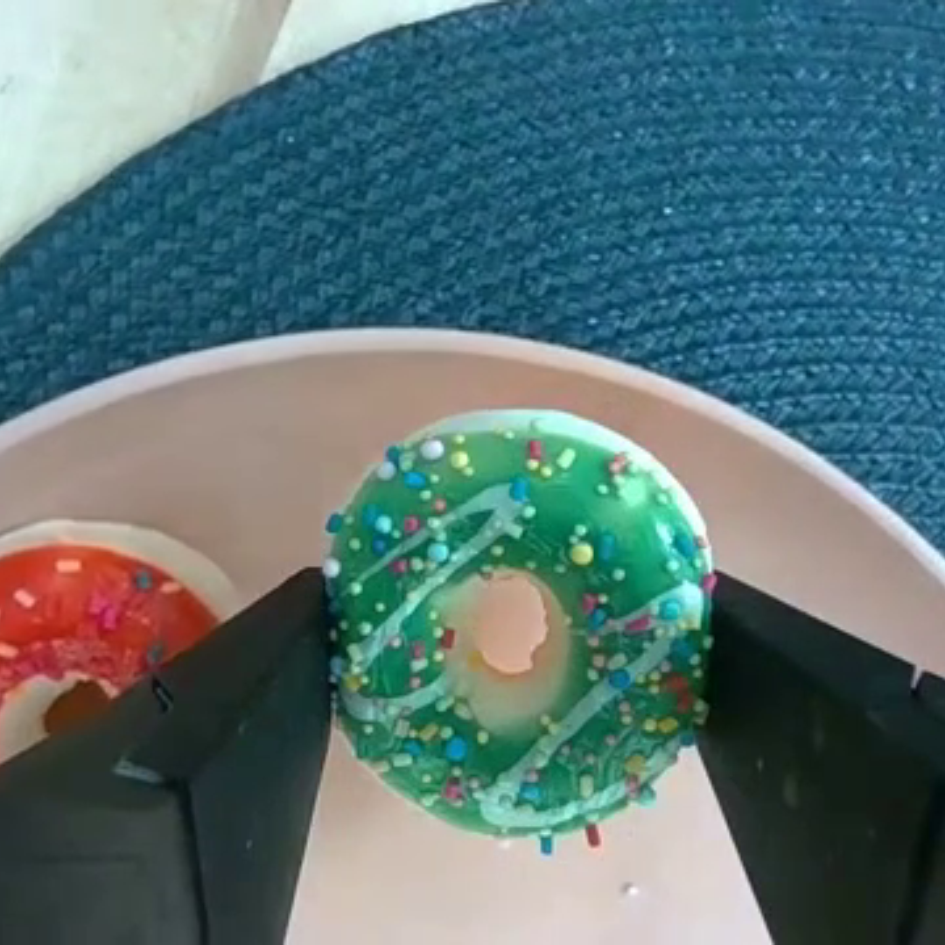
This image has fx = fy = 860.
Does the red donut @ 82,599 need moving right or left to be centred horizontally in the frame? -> Right.
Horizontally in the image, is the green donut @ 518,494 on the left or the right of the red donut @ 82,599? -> Right.
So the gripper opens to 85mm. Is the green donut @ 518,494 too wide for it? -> No.
